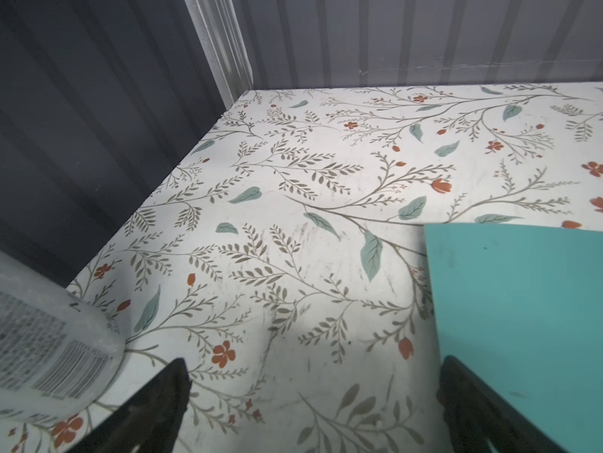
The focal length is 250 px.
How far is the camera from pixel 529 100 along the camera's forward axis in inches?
10.19

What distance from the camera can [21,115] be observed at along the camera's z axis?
0.216 m

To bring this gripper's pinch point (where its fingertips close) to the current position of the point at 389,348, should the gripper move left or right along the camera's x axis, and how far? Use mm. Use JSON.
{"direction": "right", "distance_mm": 46}

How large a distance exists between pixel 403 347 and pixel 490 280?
0.065m

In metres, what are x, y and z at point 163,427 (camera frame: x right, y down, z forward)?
(-0.044, 0.060, 0.083)

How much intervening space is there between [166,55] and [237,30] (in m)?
0.126

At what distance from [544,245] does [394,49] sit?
308 mm

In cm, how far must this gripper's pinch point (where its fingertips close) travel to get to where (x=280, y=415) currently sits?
5.7

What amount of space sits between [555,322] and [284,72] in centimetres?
43.8

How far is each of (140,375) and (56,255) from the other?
0.542 feet

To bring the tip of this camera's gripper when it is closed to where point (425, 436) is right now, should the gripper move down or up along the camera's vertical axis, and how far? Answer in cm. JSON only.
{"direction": "down", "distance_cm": 4.0}

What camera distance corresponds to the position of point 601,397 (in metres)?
0.108

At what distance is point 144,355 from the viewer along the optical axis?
16.7cm

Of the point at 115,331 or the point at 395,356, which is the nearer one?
the point at 395,356

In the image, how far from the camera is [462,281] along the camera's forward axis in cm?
14.9

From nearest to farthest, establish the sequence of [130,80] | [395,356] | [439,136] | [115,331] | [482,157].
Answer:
1. [395,356]
2. [115,331]
3. [482,157]
4. [439,136]
5. [130,80]

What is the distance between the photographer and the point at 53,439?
0.147 m

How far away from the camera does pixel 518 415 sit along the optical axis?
0.209ft

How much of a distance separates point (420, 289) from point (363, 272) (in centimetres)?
3.7

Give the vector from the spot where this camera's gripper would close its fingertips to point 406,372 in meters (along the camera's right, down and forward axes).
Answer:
(0.052, 0.021, 0.038)

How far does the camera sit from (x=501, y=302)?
0.139m

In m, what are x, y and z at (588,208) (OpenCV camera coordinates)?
(0.204, -0.012, 0.170)

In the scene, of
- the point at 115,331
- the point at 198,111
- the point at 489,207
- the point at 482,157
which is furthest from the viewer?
the point at 198,111

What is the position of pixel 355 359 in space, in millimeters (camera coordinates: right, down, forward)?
(30, 70, 141)

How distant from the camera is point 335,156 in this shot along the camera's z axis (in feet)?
0.854

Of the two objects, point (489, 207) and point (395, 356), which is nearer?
point (395, 356)

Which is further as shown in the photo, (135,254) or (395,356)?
(135,254)
